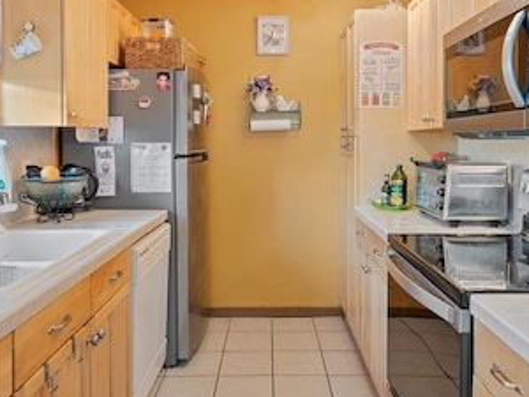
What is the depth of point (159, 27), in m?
3.25
